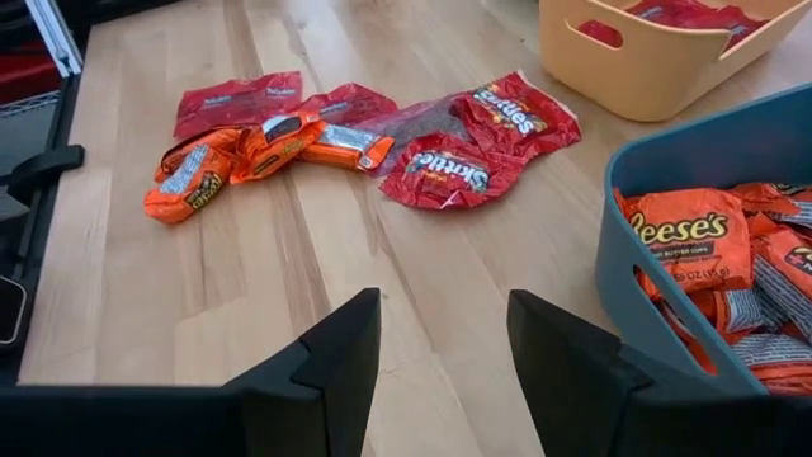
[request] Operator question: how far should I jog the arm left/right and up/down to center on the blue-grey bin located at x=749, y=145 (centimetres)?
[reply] 16.6 to the right, 2.3 up
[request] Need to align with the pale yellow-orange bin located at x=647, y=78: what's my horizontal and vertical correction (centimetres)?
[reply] 14.4 to the right, 5.5 up
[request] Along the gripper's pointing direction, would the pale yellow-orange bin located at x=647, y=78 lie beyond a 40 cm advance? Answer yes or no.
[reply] no
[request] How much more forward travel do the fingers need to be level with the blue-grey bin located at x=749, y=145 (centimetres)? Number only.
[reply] 11.9
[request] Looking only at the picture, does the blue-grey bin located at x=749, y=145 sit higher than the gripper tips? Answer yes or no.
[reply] yes
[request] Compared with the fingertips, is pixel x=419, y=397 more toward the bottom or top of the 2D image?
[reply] bottom
